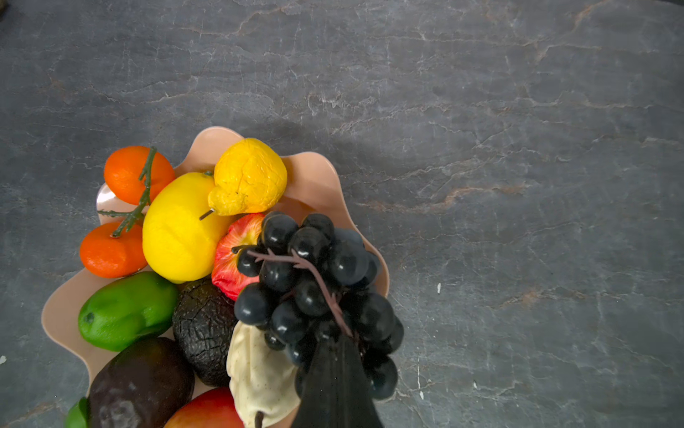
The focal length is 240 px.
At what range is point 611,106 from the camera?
0.264 m

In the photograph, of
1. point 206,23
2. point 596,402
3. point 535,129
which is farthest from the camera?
point 206,23

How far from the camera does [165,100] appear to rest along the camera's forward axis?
29.2cm

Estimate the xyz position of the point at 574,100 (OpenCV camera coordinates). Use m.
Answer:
(0.270, -0.117, 0.268)

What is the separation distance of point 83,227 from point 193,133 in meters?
0.152

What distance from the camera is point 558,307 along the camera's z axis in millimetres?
225

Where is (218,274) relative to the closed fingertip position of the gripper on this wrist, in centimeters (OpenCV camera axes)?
(-8.3, -0.8, 8.1)

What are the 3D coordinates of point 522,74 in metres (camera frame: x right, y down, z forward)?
(0.219, -0.149, 0.277)

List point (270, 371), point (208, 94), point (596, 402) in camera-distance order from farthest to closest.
1. point (208, 94)
2. point (596, 402)
3. point (270, 371)

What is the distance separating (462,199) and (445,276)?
7.8cm

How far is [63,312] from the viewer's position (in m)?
0.180

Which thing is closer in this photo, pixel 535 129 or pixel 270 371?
pixel 270 371

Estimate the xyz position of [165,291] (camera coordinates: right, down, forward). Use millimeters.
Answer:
(-132, 58, 187)

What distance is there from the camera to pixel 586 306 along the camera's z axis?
0.736ft

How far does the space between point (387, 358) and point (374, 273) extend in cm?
3.5

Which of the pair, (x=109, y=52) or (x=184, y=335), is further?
(x=109, y=52)

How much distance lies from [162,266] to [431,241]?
0.778 feet

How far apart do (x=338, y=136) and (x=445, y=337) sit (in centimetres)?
22.0

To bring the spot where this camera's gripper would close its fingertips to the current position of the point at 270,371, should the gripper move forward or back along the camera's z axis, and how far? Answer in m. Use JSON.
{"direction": "forward", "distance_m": 0.040}

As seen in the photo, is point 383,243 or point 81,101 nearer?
point 383,243

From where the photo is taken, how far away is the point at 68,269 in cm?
25.4

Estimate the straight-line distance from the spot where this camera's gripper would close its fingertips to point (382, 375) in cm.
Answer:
2.7

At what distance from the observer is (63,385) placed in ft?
0.758

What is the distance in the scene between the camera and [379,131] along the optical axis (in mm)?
271

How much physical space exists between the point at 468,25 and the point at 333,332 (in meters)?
0.365

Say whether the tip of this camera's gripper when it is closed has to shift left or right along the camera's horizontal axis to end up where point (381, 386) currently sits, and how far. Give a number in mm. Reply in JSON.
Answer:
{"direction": "right", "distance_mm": 21}

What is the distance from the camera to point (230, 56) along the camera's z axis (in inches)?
11.84
